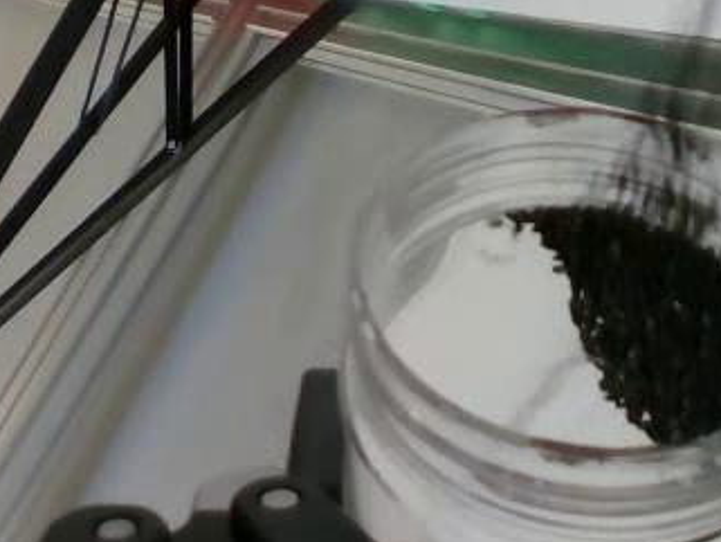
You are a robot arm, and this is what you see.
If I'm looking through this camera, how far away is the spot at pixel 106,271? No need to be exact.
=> That's 115 centimetres.
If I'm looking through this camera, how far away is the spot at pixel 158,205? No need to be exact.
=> That's 115 centimetres.
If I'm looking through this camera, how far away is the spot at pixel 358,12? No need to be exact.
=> That's 100 centimetres.
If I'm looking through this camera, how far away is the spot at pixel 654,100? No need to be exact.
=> That's 74 centimetres.
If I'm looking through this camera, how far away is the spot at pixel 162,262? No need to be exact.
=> That's 115 centimetres.
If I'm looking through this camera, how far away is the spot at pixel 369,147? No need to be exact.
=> That's 105 centimetres.
